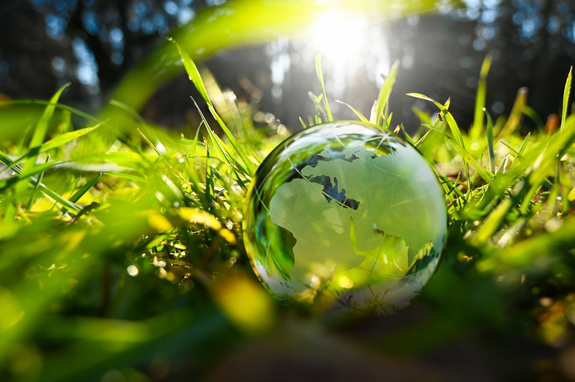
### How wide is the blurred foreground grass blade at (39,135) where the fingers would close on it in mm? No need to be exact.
5 mm.

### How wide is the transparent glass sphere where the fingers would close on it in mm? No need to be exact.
54 mm.

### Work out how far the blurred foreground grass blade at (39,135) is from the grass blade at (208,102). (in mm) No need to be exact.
62 mm.

